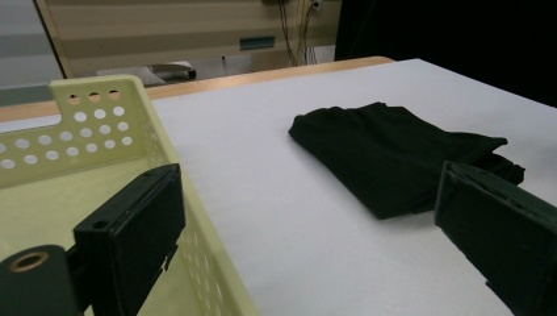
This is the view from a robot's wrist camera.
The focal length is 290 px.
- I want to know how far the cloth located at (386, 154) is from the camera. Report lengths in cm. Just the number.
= 29.8
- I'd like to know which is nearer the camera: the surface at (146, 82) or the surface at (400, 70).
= surface at (400, 70)
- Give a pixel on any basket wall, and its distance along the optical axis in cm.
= (99, 132), 25.8 centimeters
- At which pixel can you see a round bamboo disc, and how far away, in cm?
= not in this picture
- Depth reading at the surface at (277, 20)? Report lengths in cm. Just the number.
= 149.8
